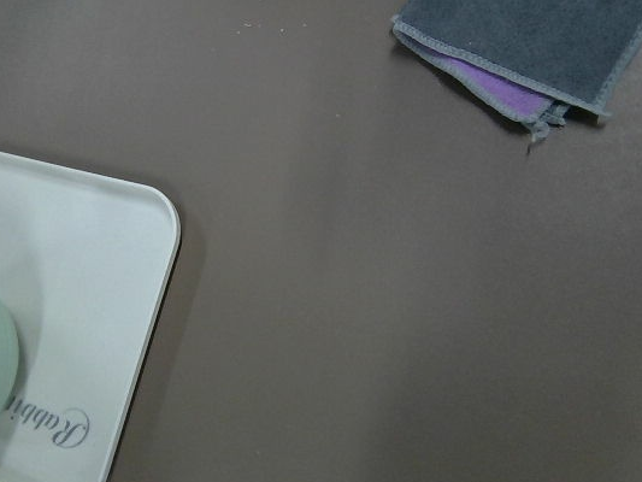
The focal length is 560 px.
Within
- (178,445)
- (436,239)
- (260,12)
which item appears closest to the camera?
(436,239)

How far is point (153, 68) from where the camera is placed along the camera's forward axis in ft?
1.349

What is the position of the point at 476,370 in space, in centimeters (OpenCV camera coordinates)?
(8.5, 7.1, 30.7)

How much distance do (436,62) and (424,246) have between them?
0.369 feet

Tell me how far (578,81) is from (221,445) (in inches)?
11.76

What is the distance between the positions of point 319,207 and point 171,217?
101 millimetres

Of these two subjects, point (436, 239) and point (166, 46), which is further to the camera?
point (166, 46)

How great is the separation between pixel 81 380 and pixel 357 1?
1.040ft

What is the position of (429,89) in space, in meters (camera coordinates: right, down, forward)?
(0.067, -0.093, 0.342)

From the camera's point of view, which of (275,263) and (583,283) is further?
(275,263)

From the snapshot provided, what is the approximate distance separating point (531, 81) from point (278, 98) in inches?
6.29

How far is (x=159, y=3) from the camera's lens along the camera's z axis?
42.0 cm

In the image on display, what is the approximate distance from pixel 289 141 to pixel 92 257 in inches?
6.52

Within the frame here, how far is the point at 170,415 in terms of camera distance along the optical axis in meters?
0.359

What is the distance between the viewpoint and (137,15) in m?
0.425

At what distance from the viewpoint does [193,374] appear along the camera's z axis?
14.15 inches

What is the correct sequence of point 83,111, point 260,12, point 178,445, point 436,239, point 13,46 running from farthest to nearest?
1. point 13,46
2. point 83,111
3. point 260,12
4. point 178,445
5. point 436,239

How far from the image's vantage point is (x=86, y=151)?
0.418 metres

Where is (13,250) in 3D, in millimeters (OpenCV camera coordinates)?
(-233, 7, 422)

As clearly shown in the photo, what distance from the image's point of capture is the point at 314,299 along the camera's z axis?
1.123ft

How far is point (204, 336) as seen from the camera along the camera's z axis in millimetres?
361

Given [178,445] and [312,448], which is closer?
[312,448]

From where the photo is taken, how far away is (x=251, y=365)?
34.8cm
